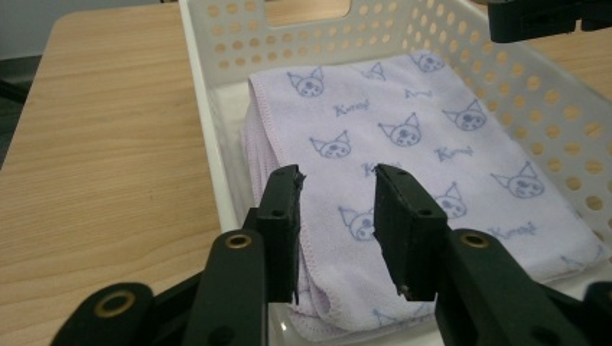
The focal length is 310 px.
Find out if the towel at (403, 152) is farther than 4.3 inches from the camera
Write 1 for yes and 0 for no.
1

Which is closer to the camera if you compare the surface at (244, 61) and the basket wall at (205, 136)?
the basket wall at (205, 136)

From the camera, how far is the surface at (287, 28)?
10.8 inches

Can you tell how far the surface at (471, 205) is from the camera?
7.5 inches

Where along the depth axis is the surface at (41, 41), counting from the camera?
43.2 inches

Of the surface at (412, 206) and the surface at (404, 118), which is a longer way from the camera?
the surface at (404, 118)

